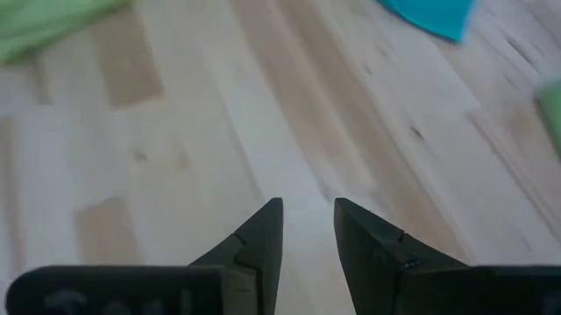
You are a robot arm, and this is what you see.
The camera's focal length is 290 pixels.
With x growing to the right, is centre_x minus the green towel at column 38, row 21's x less than zero? No.
Suppose the left side of the image were blacked out. Would the part of the green towel at column 38, row 21 be hidden? Yes.
